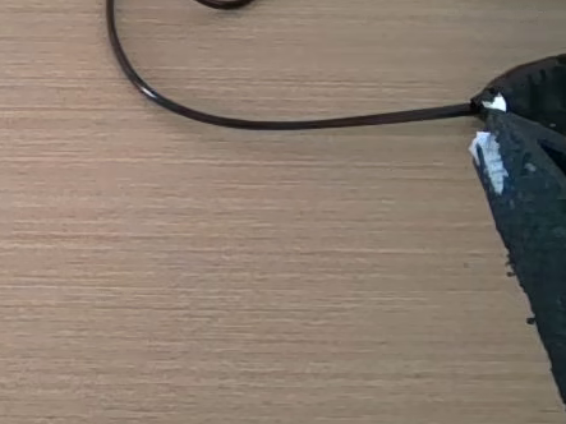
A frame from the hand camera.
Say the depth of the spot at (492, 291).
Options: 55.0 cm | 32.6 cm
32.6 cm
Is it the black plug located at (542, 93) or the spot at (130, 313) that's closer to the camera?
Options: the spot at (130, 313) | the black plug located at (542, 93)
the spot at (130, 313)
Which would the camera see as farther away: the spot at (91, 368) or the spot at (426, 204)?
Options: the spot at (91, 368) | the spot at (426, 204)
the spot at (426, 204)
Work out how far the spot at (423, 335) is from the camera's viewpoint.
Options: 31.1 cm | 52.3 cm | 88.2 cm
31.1 cm
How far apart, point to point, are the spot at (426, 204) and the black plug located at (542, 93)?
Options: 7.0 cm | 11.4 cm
7.0 cm
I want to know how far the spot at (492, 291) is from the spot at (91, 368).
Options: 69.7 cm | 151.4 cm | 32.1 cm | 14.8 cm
14.8 cm
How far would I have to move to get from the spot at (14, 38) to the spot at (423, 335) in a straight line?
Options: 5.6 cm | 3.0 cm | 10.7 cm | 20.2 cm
20.2 cm
